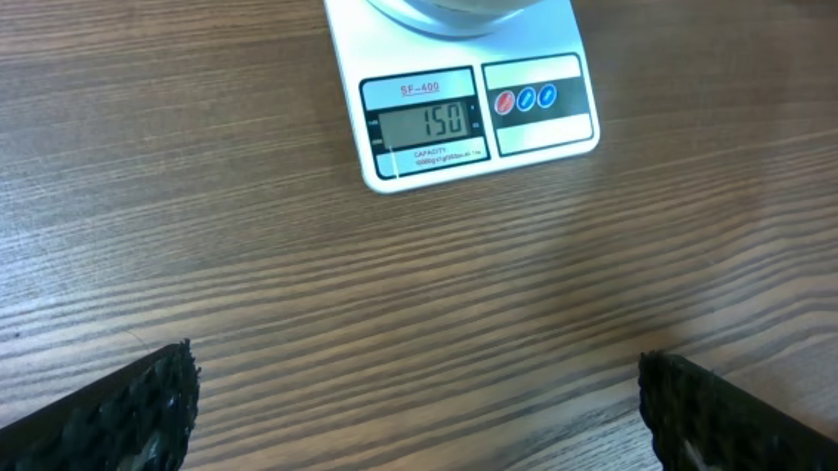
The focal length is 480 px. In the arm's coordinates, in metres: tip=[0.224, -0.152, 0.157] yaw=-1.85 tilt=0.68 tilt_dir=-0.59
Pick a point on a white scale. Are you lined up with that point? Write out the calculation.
White scale: at (467, 85)
Where the gripper would land if lowered straight down: (351, 325)
Error right in the image ≈ 0.057 m
Error up in the image ≈ 0.135 m
Image right, in the arm's axes = (cos(yaw), sin(yaw)) = (cos(-1.85), sin(-1.85)) = (-0.276, -0.961)
Image up, in the arm's axes = (-sin(yaw), cos(yaw)) = (0.961, -0.276)
Move = error right × image right + error up × image up = 0.057 × (-0.276, -0.961) + 0.135 × (0.961, -0.276) = (0.114, -0.092) m
Goal = tip + move = (0.224, -0.152) + (0.114, -0.092) = (0.338, -0.244) m
Distance to move = √(0.114² + (-0.092)²) = 0.146 m
Lined up (within 0.02 m)? 0.146 ≥ 0.02, so no
